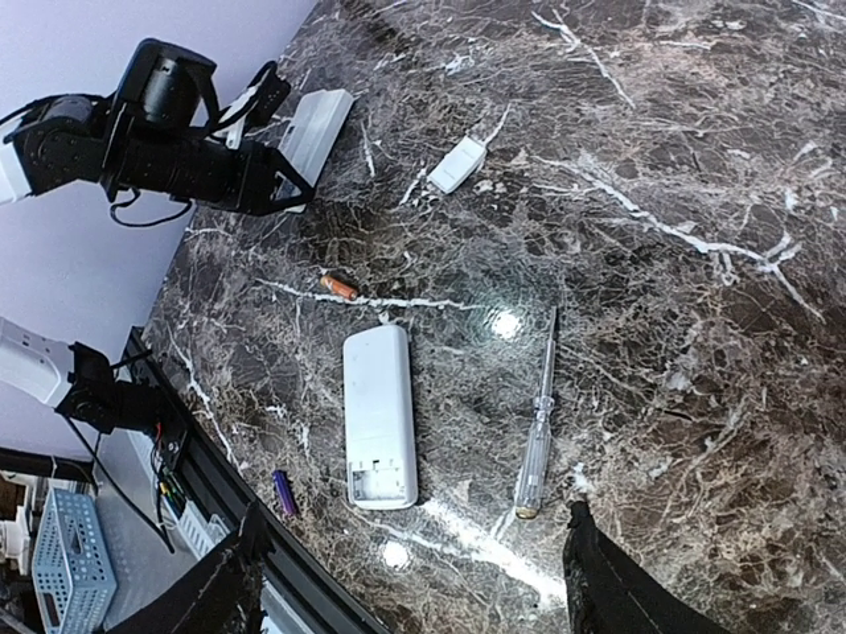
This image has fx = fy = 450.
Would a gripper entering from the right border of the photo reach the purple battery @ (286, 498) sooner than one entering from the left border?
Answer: no
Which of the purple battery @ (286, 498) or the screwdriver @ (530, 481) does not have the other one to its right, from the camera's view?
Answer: the screwdriver
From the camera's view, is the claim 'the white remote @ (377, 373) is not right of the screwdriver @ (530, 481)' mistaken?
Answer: no
